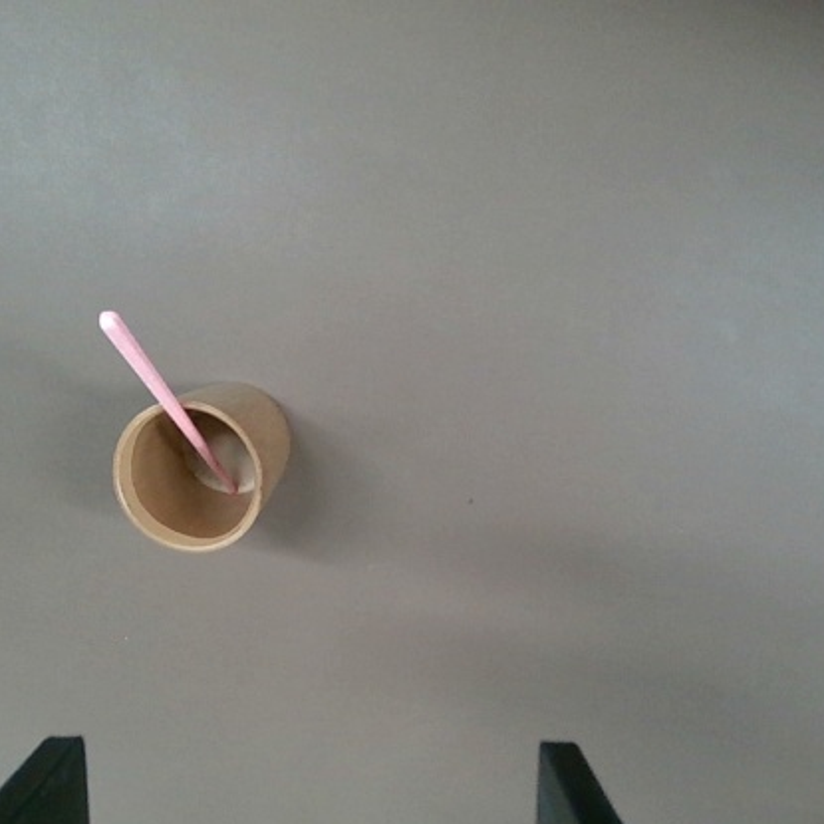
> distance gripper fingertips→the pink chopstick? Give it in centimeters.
20.9
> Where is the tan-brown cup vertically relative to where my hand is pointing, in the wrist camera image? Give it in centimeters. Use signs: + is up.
1.3
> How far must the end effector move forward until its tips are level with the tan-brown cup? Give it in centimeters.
29.6
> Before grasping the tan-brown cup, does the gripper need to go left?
Yes.
